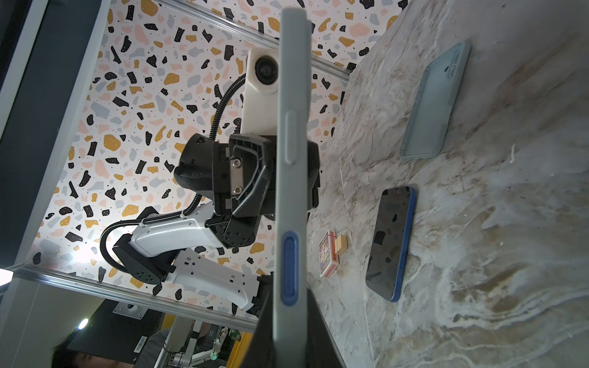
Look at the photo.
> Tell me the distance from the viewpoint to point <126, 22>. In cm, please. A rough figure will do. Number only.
77
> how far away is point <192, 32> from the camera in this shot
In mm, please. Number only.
798
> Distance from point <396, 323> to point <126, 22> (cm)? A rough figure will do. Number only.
116
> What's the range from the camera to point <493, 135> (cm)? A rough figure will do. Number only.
21
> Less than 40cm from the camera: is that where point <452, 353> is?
Yes
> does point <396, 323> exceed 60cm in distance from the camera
No
